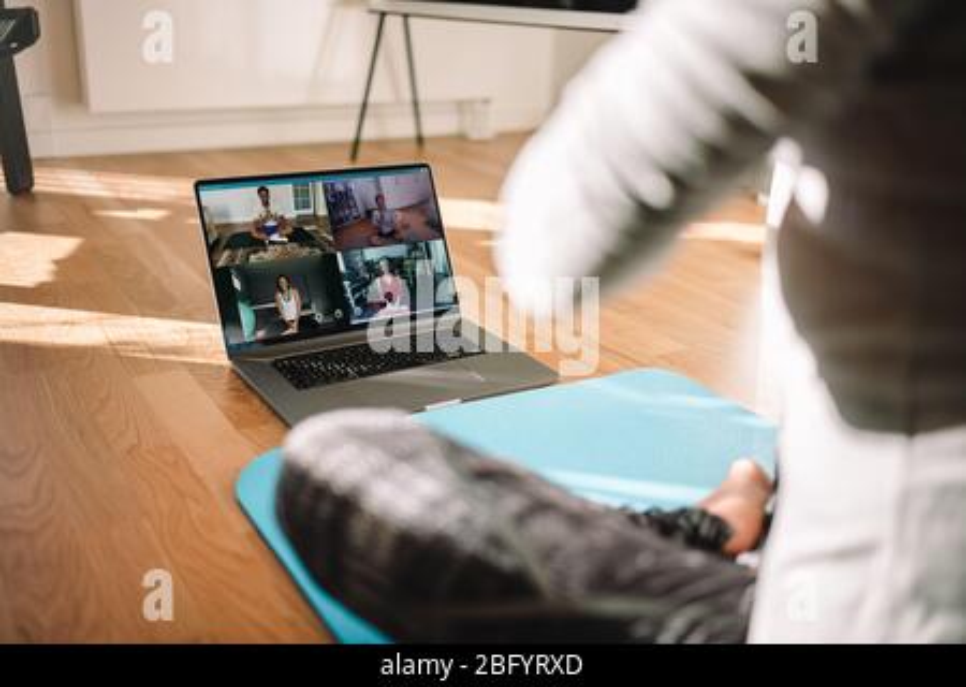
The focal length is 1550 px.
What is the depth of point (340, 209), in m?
1.928
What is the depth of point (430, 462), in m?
1.159
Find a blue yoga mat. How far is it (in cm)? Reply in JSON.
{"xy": [567, 451], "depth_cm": 172.7}
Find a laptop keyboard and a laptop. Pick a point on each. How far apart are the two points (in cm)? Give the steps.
Laptop keyboard: pixel (355, 363), depth ≈ 190.0 cm
Laptop: pixel (346, 293), depth ≈ 194.4 cm
Offset across the image ≈ 9.0 cm
Depth offset = 194.4 − 190.0 = 4.4 cm
Straight-line distance = √(offset across the image² + depth offset²) = √(9.0² + 4.4²) = 10.0 cm
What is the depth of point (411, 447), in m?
1.169
